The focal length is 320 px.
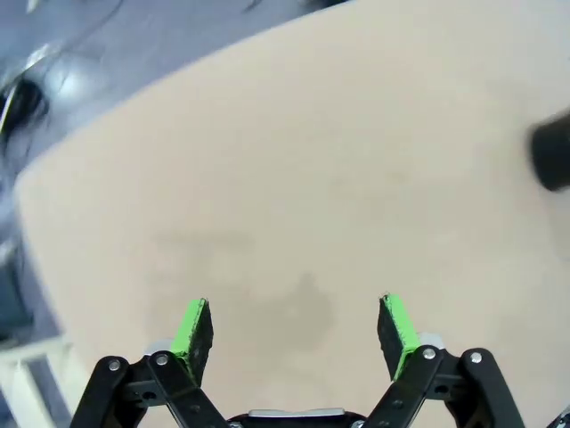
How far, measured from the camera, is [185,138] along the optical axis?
27.8cm

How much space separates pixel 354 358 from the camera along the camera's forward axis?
10.47 inches

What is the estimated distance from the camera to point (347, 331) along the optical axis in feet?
0.877

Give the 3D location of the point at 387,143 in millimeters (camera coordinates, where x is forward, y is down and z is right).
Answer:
(278, -68, 94)

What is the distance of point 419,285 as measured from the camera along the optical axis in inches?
10.61

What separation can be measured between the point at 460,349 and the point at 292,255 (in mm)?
192

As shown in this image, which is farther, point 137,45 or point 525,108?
point 137,45

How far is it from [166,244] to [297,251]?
4.56 inches

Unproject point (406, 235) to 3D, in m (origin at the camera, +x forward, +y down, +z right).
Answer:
(0.272, 0.015, 0.108)

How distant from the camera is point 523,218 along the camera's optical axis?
0.898 ft

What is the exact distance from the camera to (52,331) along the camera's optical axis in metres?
1.082

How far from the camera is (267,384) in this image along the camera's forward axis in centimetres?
26.5

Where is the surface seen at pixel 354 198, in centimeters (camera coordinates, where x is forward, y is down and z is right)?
(27.4, -1.7, 6.0)

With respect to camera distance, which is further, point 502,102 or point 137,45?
point 137,45

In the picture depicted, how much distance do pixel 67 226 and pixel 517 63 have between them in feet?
1.764

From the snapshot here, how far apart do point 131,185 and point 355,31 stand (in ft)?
0.880

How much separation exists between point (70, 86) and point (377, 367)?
4.846 feet

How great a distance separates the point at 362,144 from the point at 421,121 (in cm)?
6.6

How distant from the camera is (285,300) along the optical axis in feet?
0.883

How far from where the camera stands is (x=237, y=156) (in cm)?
27.7
